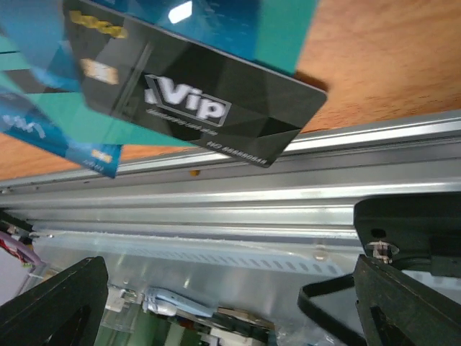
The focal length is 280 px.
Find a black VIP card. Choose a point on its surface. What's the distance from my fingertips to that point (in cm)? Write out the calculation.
Where the fingertips would meet: at (230, 271), depth ≈ 9.5 cm
Black VIP card: at (151, 78), depth ≈ 9.8 cm
Ahead = object depth − fingertip depth = 9.8 − 9.5 = 0.3 cm
Right of the fingertips ≈ -2.7 cm
Down from the fingertips ≈ -6.6 cm
Distance = √(ahead² + right² + down²) = √(0.3² + (-2.7)² + (-6.6)²) = 7.1 cm
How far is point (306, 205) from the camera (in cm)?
15.3
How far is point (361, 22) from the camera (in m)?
0.069
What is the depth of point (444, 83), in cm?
7.8
